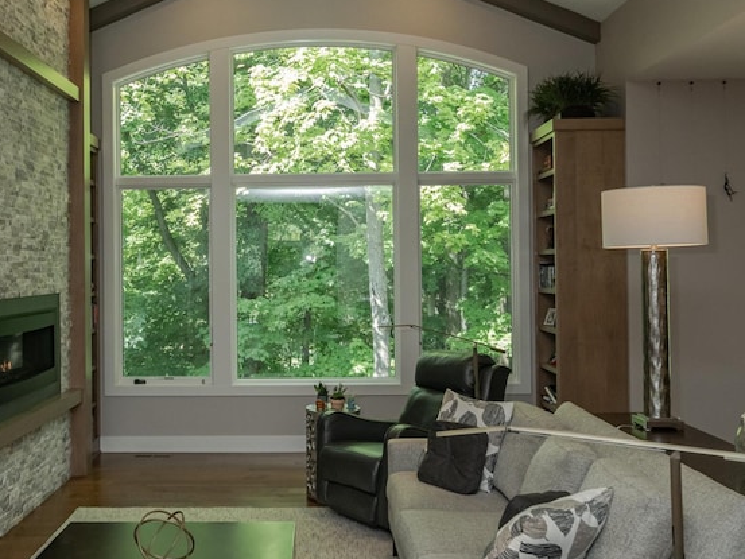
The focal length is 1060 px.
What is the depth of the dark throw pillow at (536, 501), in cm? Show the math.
Endpoints: (497, 528), (568, 492)
Real span ≈ 27.8 cm
Span in pixels = √((568 - 497)² + (528 - 492)²) = 80 px
Depth = focal length · real span / span in pixels = 1060 · 27.8 / 80 = 368.4 cm
